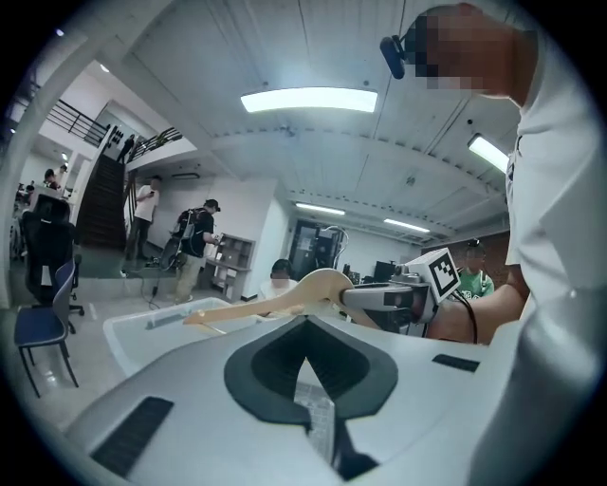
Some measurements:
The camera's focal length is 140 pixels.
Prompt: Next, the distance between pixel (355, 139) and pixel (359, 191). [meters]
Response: 1.38

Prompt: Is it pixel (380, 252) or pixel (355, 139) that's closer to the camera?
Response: pixel (355, 139)

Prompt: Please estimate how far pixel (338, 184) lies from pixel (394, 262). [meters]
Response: 3.05

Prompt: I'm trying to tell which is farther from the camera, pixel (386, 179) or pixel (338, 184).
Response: pixel (338, 184)

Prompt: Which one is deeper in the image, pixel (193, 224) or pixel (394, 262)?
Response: pixel (394, 262)

